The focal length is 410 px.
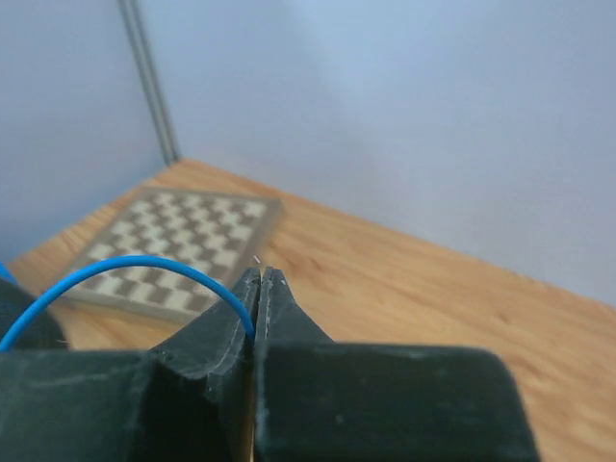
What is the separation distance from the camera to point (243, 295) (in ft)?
0.368

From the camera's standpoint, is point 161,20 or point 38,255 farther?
point 161,20

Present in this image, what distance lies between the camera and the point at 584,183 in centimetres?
49.0

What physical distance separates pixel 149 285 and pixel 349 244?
30.9 centimetres

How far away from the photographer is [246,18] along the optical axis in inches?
24.50

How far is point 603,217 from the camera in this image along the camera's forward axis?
498 millimetres

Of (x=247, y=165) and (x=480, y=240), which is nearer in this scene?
(x=480, y=240)

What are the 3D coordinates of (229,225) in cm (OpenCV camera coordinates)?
(-13.1, -0.9, 67.6)

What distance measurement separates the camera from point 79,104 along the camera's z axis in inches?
28.30

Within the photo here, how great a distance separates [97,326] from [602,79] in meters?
0.659

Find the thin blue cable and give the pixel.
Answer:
(130, 260)

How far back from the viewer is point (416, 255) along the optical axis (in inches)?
24.96

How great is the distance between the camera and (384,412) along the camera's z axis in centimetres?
3.1

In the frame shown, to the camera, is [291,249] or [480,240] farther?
[291,249]

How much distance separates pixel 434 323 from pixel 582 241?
0.203 metres

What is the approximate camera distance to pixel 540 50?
1.452 ft

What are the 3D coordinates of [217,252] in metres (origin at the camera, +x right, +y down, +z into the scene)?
(-0.140, 0.033, 0.623)

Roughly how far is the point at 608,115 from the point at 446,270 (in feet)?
0.865
